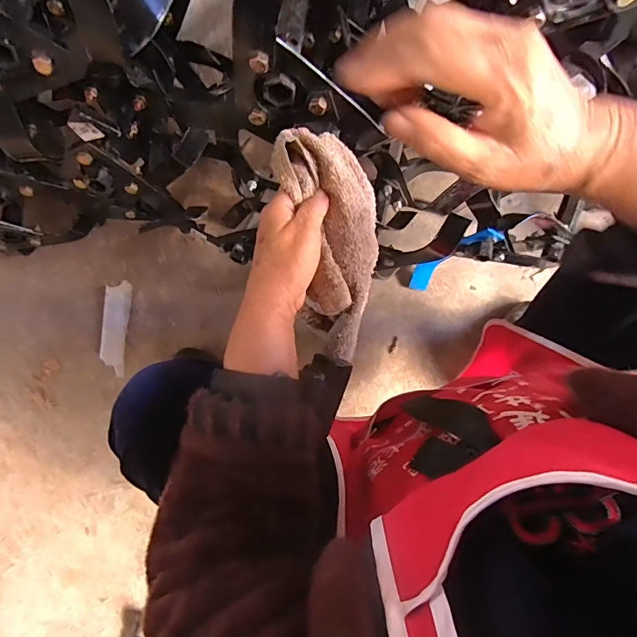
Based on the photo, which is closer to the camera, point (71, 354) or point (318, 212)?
point (318, 212)

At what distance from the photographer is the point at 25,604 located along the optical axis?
0.76m

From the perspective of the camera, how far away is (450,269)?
947mm

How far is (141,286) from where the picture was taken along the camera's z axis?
0.91 m

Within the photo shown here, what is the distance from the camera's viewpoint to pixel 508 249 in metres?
0.76

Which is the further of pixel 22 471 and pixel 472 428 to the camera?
pixel 22 471

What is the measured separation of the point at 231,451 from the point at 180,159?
0.51 meters

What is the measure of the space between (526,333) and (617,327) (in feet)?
0.33

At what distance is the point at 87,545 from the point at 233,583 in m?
0.69

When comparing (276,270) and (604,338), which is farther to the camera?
(604,338)

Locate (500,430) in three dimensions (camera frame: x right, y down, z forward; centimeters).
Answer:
(14.1, 8.7, 33.4)

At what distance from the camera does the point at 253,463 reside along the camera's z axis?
0.31 m

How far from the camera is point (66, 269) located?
91.8 centimetres

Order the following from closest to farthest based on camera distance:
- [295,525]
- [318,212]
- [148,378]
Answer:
[295,525], [318,212], [148,378]

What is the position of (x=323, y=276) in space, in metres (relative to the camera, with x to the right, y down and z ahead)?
(0.005, -0.038, 0.389)

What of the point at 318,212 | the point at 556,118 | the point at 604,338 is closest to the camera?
the point at 556,118

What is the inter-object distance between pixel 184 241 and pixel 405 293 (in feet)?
1.59

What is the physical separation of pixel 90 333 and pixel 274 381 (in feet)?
2.29

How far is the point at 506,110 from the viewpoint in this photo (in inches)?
8.21

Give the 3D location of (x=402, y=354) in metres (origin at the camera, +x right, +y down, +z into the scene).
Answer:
(0.173, 0.075, 0.889)

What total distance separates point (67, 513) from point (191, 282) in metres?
0.49

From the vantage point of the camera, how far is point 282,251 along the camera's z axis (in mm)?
344

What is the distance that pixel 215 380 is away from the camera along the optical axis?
0.34 meters
